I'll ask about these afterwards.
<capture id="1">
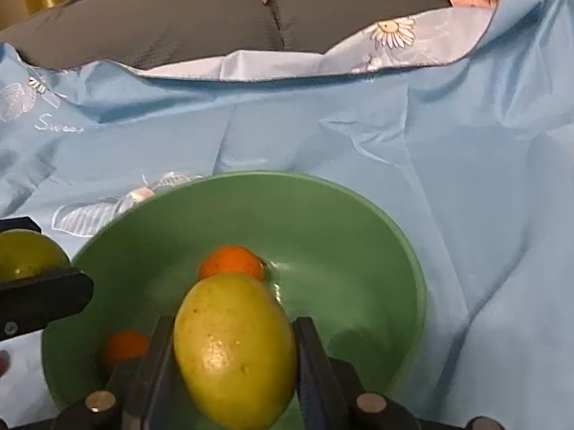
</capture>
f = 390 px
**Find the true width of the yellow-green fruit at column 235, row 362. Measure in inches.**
Close to 1.2 in.

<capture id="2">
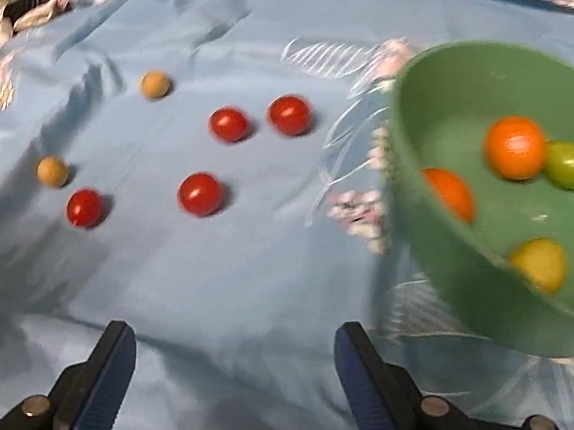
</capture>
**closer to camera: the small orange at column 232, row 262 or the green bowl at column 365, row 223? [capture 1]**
The green bowl is in front.

